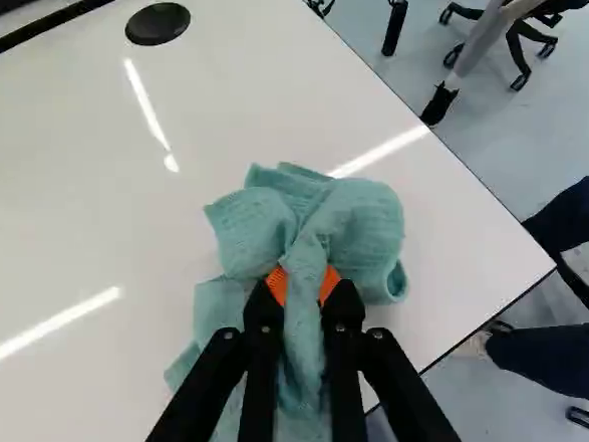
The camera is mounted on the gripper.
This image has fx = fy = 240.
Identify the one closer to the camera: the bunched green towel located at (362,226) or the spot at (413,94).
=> The bunched green towel located at (362,226).
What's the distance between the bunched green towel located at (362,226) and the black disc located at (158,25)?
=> Around 0.399 metres.
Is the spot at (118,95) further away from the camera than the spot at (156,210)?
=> Yes.
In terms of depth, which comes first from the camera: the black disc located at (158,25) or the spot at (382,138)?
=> The spot at (382,138).
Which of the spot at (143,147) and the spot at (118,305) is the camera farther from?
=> The spot at (143,147).
